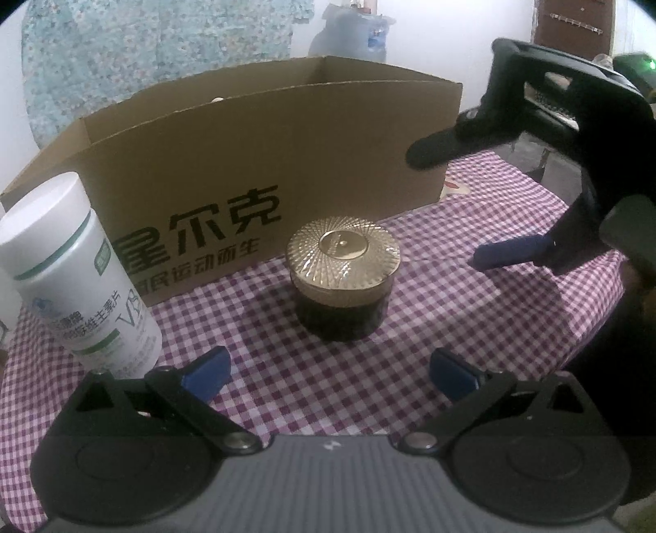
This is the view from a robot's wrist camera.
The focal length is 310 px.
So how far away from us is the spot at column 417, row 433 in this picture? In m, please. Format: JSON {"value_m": 0.062}
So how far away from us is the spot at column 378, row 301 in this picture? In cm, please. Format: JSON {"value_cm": 15.3}
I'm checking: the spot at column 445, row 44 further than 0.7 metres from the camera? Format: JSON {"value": true}
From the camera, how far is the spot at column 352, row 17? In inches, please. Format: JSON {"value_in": 41.5}
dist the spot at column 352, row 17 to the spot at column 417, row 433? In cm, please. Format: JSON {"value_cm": 159.8}
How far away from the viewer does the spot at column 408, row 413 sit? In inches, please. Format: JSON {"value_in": 5.7}
